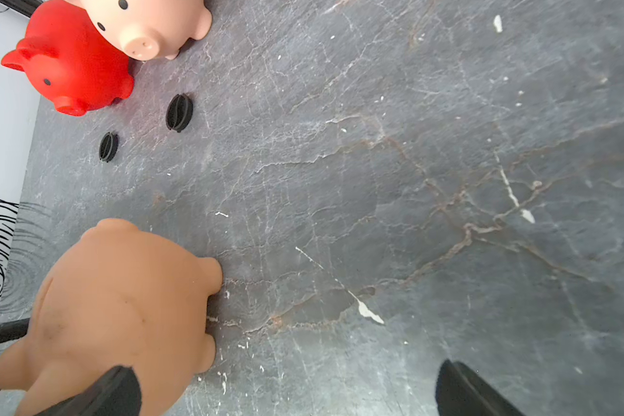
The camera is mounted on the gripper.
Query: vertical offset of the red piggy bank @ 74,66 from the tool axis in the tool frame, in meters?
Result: up: 0.050 m
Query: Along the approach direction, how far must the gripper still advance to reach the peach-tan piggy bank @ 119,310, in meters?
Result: 0.069 m
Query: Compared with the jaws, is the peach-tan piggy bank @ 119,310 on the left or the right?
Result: left
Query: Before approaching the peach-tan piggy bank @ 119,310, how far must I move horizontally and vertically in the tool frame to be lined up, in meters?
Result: left: 0.093 m; down: 0.044 m
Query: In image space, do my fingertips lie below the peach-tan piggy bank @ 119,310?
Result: yes
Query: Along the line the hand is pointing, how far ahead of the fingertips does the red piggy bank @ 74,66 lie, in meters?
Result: 0.298 m
